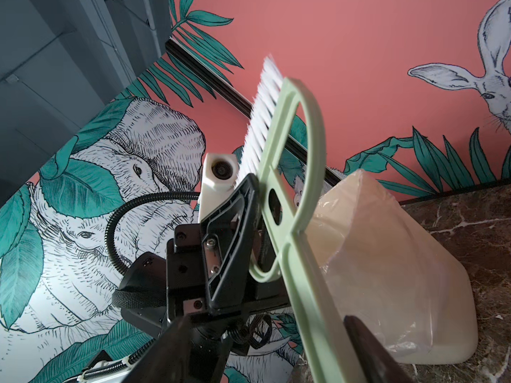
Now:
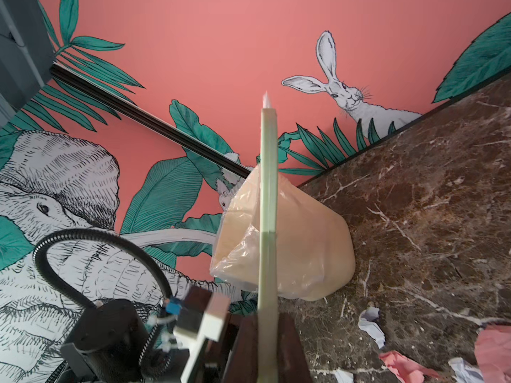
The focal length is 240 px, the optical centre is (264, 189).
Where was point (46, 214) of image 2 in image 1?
[139, 175]
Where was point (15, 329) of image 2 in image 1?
[98, 271]
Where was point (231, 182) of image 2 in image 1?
hidden
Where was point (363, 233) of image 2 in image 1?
[499, 301]
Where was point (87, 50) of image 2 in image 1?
[199, 25]
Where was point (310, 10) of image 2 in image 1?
out of view
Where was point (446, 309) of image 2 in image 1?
out of view
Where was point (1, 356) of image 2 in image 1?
[84, 291]
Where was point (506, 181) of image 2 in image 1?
out of view
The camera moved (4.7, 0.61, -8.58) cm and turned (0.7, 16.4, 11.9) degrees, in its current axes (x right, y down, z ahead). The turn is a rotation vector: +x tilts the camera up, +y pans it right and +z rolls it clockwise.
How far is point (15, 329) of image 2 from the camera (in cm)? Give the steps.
Same point in image 1: (98, 271)
Lens distortion: small, but non-square pixels can throw off triangulation
Depth by eye: about 62.0 cm
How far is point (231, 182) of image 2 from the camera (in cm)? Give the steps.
Same point in image 1: hidden, so can't triangulate
Depth by eye: about 101.2 cm
